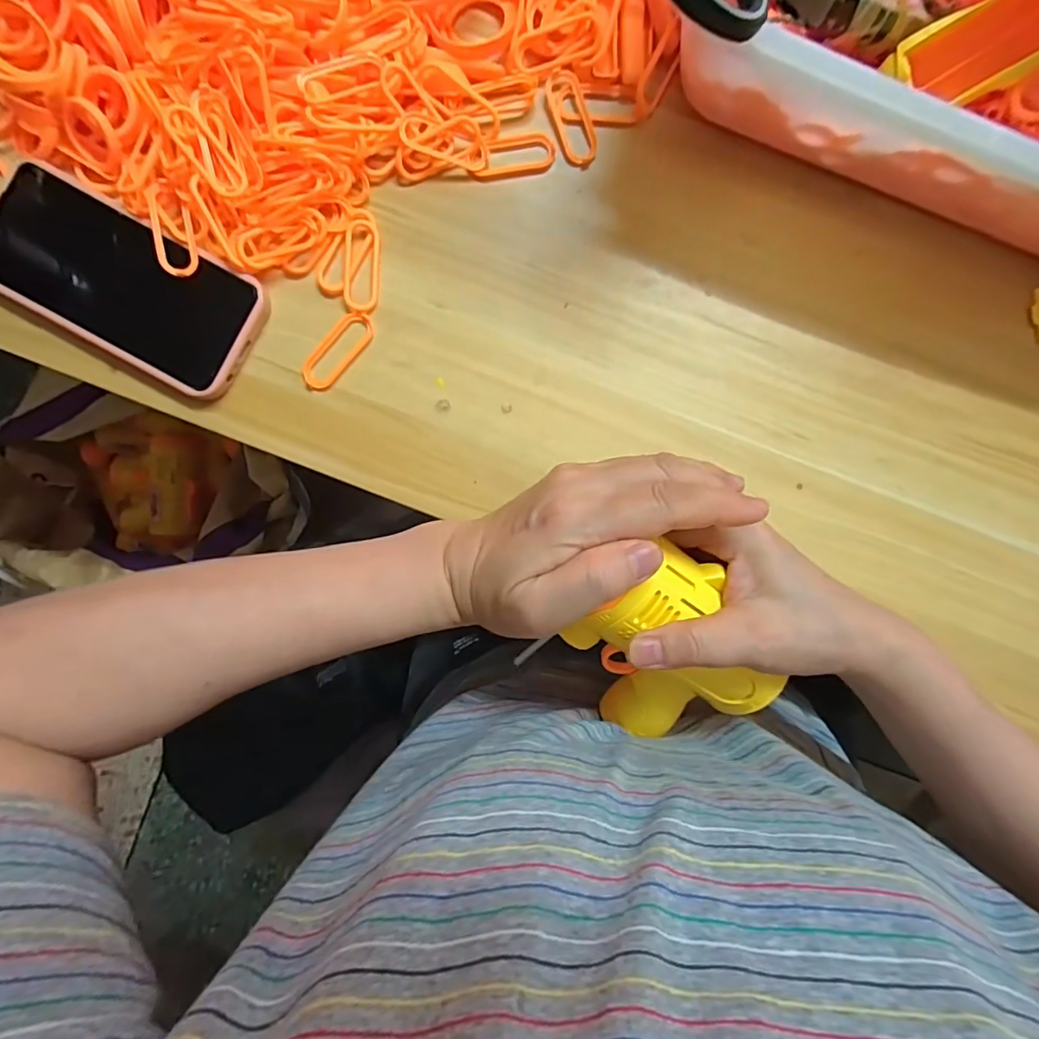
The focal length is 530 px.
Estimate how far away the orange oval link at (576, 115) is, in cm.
32.2
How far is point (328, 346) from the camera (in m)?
0.322
